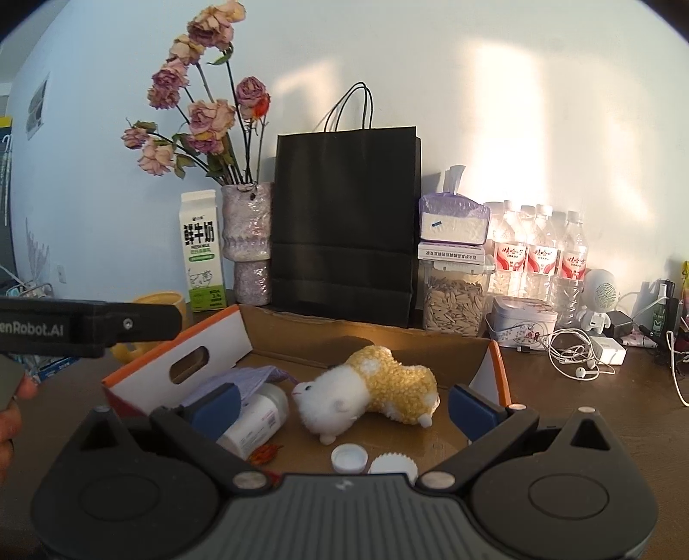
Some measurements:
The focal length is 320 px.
the spot at (371,176) camera distance (mm) = 474
the white bottle @ (254,420) camera distance (mm) = 249
the spot at (400,259) camera distance (mm) = 493
the spot at (154,387) camera distance (mm) = 279
the spot at (244,94) camera distance (mm) = 401
the spot at (314,236) camera distance (mm) = 538
the white bottle @ (254,420) ↔ the spot at (154,387) distance (mm) = 123
